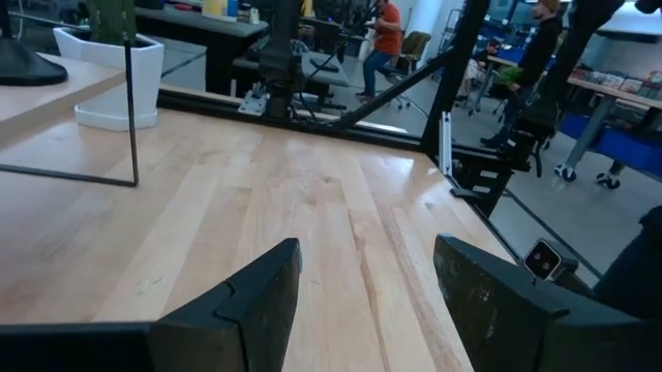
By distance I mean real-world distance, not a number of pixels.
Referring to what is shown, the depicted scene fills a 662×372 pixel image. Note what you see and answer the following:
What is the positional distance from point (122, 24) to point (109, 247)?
381 millimetres

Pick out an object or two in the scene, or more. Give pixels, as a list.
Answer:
- person (388, 32)

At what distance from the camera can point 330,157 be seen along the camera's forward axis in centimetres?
65.8

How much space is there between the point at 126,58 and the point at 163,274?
231 mm

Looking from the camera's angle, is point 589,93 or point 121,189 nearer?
point 121,189

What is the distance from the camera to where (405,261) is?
1.363 ft

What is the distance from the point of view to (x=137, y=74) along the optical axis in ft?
1.745

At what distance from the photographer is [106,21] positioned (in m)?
0.506

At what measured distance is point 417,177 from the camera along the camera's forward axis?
668 mm

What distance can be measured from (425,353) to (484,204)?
669 millimetres

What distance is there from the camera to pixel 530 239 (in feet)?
8.068

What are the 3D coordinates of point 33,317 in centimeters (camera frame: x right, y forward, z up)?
(-22.9, 25.3, -9.8)

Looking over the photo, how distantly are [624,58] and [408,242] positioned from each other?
477.0 cm

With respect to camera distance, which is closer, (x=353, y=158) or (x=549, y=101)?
(x=353, y=158)

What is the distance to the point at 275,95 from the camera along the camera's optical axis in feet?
2.406

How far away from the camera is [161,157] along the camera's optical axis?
51.2 centimetres

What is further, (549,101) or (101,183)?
(549,101)

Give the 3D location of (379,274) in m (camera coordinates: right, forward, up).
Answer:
(0.052, 0.384, -0.097)
